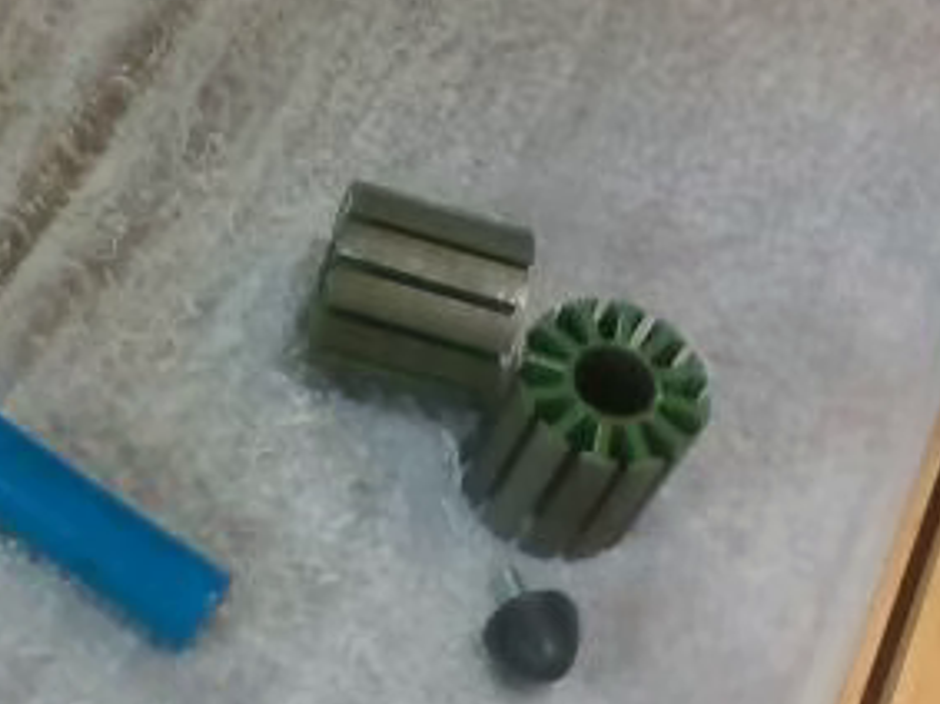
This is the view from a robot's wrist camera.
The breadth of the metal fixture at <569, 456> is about 3 centimeters.
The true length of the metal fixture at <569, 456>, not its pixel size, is 5 centimeters.
